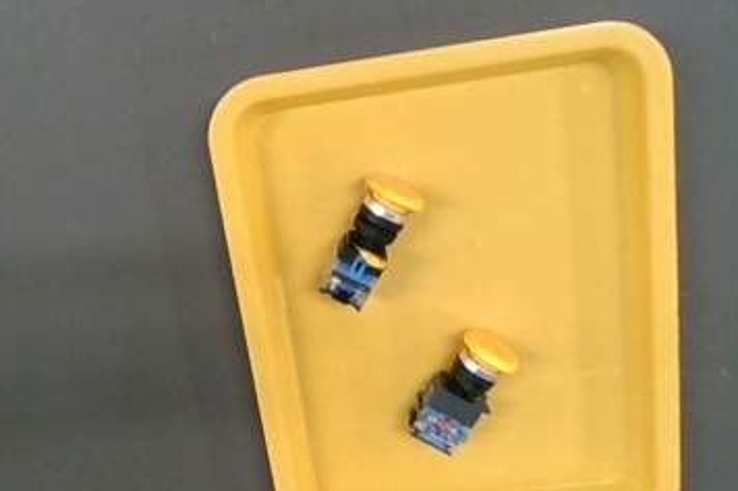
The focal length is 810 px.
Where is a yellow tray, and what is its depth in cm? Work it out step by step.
Pixel: (531, 139)
Opposite edges: (241, 311), (675, 273)
Apparent size = sqrt((675 - 241)^2 + (311 - 273)^2) = 436 px
Physical size: about 26.3 cm
Depth = focal length * physical size / apparent size = 810 * 26.3 / 436 = 48.9 cm
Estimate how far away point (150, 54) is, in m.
0.49
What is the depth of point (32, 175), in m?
0.53
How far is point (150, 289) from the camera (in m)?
0.54
